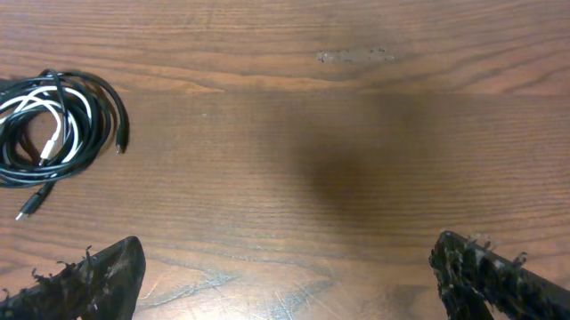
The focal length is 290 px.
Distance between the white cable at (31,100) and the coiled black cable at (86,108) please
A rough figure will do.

6 cm

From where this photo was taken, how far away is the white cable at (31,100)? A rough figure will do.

29 cm

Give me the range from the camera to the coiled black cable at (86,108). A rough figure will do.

29 cm

